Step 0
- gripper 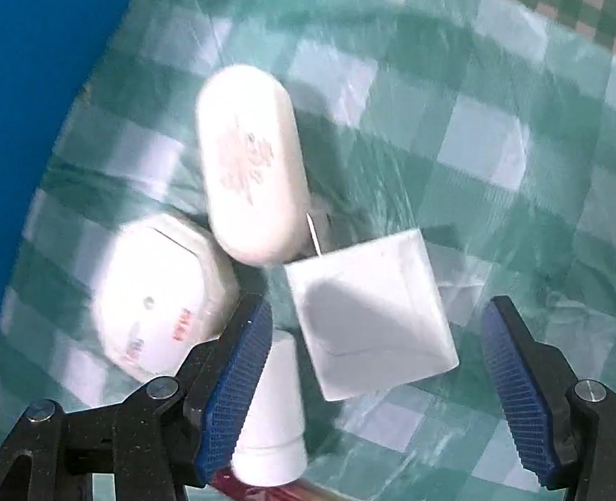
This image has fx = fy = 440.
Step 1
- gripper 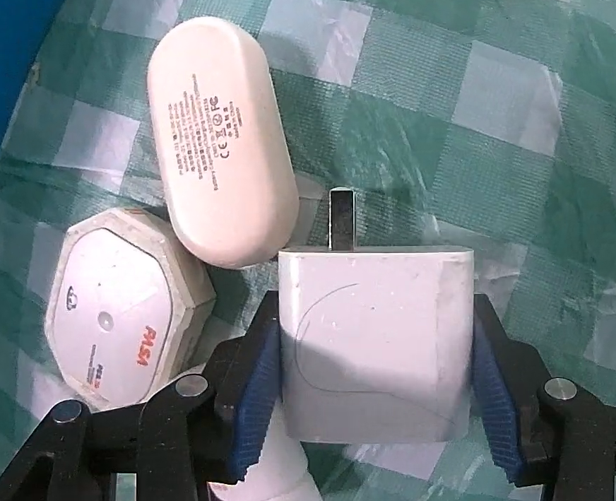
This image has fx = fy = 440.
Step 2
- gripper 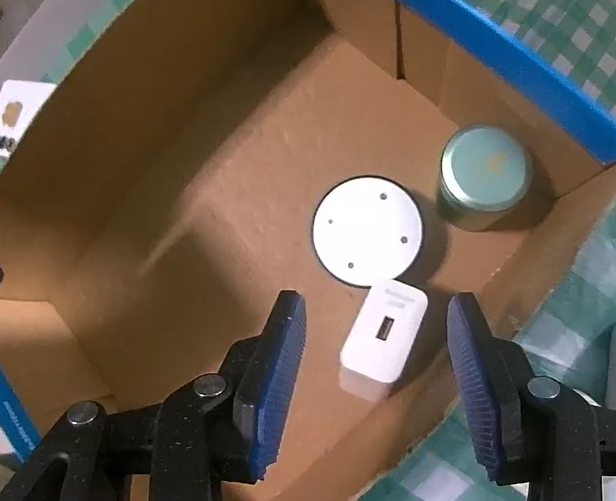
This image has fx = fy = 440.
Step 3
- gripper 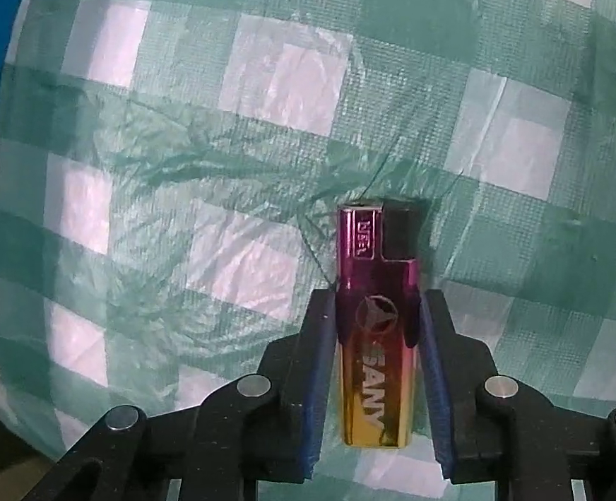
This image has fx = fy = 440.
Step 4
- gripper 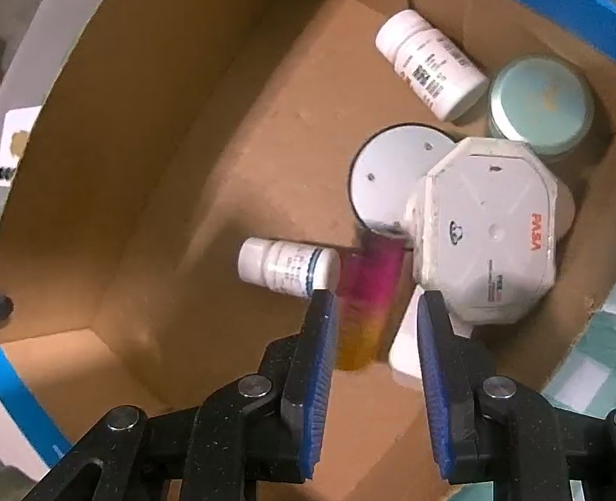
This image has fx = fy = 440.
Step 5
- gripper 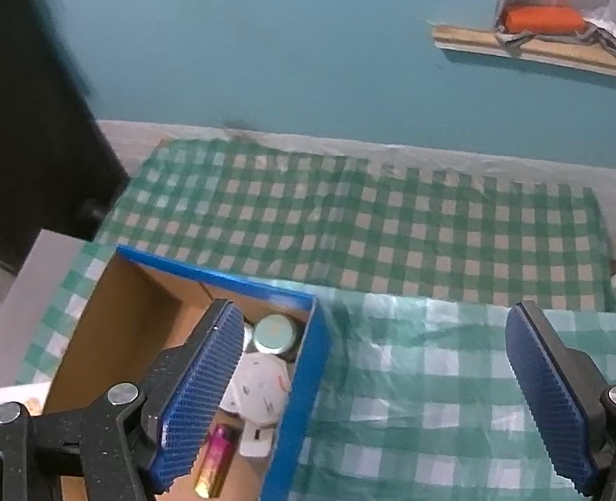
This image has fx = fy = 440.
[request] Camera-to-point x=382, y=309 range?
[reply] ~464 mm.
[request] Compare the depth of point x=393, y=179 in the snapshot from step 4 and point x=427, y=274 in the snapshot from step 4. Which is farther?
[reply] Point x=393, y=179 in the snapshot from step 4.
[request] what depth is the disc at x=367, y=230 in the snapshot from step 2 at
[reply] ~224 mm.
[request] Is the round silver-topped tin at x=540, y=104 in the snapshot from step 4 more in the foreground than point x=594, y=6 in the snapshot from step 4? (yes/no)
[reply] No.
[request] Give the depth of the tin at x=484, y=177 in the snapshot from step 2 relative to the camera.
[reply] ~180 mm.
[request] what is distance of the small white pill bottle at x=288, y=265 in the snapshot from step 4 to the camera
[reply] ~219 mm.
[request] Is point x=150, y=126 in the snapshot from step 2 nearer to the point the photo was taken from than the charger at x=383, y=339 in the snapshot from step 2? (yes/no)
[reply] No.
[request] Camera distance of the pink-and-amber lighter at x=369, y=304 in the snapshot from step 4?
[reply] ~212 mm.
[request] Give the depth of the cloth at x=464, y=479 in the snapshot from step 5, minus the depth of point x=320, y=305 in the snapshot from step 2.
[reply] 99 mm.
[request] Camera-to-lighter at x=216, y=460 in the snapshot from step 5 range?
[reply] ~398 mm.
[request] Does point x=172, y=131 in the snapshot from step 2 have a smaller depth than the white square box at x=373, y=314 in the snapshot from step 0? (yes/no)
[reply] No.
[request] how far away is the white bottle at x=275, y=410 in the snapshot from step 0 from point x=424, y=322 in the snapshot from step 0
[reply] ~60 mm.
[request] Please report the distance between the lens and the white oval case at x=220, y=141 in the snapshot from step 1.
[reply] ~110 mm.
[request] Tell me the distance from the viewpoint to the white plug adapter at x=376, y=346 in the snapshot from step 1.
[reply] ~93 mm.
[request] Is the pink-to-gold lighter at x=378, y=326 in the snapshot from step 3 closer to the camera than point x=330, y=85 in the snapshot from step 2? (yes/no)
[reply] Yes.
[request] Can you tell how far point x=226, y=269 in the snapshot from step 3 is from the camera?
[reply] ~123 mm.
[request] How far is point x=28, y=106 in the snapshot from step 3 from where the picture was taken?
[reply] ~129 mm.
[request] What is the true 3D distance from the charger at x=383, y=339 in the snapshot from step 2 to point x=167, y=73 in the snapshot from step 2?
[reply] ~195 mm.
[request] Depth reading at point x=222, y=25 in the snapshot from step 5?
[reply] ~810 mm.
